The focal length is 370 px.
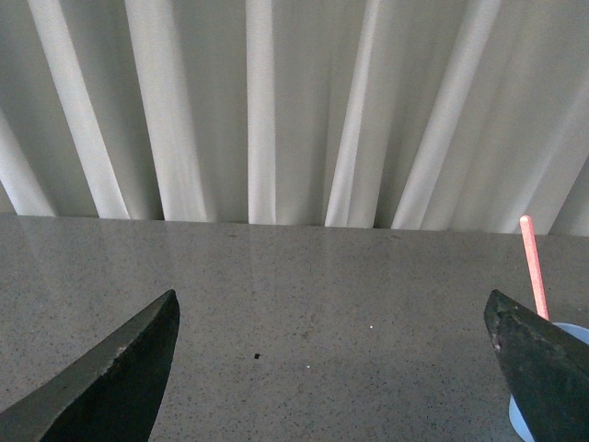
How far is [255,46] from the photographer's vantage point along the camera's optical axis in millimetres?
480

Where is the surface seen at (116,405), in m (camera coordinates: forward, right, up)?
(0.070, -0.034, -0.035)

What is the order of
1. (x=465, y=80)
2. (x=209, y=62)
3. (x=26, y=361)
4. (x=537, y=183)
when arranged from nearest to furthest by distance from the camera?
(x=26, y=361) < (x=465, y=80) < (x=209, y=62) < (x=537, y=183)

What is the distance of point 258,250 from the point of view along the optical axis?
594 millimetres

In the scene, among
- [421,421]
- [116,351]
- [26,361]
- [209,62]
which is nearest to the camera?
[116,351]

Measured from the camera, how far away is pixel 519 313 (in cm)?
8.7

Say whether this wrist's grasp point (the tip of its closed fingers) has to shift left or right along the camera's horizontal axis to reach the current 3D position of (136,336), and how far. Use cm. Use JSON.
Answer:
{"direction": "left", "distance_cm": 4.2}

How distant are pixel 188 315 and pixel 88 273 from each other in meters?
0.185

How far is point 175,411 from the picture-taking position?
35.9cm

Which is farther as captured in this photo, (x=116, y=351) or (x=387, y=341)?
(x=387, y=341)

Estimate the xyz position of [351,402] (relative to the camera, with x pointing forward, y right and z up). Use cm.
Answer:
(37.0, 5.8, -17.8)

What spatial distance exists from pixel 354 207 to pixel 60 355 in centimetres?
46.3

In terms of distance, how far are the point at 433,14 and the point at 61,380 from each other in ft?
1.839

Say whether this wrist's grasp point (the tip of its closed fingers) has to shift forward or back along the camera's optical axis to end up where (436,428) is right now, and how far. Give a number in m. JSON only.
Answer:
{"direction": "forward", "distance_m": 0.247}

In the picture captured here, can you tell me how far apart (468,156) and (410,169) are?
0.090 metres

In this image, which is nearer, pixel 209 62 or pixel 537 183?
pixel 209 62

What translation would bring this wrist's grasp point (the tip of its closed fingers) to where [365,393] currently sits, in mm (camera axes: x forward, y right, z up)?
(276, 65, -151)

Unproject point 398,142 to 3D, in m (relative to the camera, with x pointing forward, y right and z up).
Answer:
(0.583, 0.165, 0.134)

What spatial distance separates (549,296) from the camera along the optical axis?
1.691ft

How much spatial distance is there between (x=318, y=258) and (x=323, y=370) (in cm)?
20.6

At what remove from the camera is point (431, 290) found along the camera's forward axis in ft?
1.692

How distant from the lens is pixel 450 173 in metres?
0.590

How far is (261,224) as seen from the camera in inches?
25.92

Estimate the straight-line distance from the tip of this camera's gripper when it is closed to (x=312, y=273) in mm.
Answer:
446

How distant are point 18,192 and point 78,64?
0.291 meters

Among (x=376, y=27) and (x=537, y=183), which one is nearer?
(x=376, y=27)

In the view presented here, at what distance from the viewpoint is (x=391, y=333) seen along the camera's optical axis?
0.447 metres
